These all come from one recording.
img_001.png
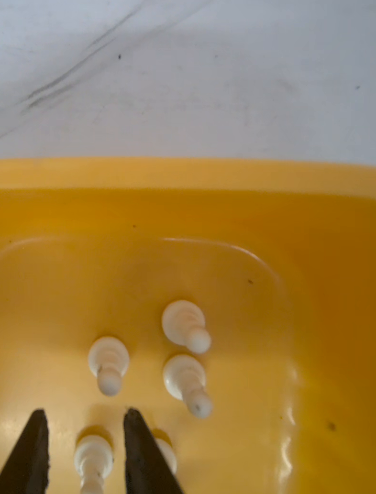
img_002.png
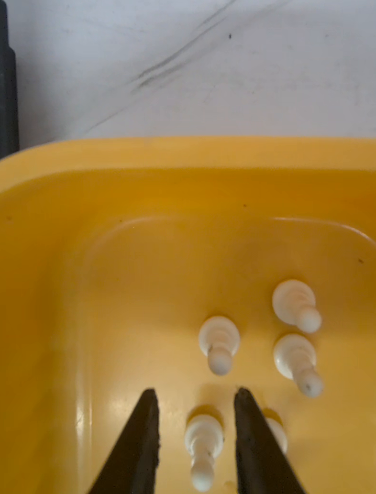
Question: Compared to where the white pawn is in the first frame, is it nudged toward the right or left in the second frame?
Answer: right

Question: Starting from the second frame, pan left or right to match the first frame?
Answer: right

